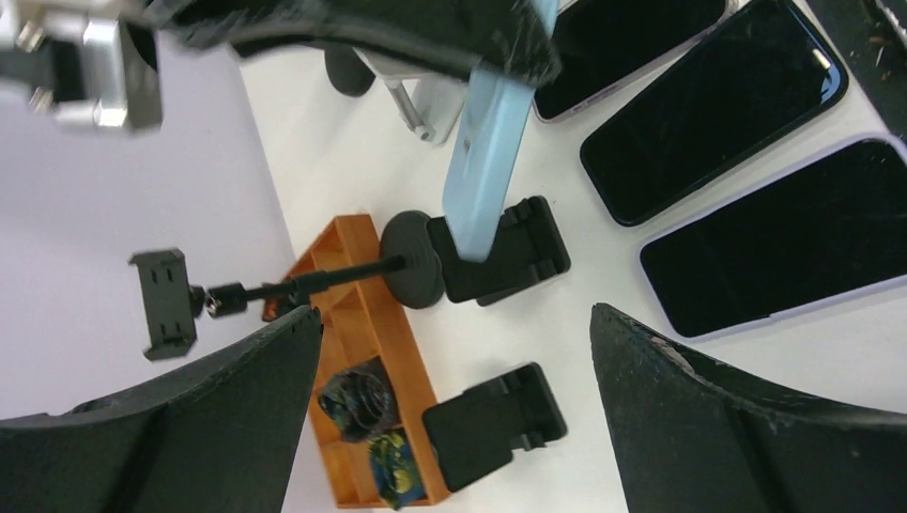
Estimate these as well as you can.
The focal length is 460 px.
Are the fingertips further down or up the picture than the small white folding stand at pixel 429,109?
down
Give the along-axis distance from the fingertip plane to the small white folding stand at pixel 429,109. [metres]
0.333m
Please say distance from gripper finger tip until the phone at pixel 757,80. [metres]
0.238m
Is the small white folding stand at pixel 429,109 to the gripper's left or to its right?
left
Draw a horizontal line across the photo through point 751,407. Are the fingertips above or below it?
above
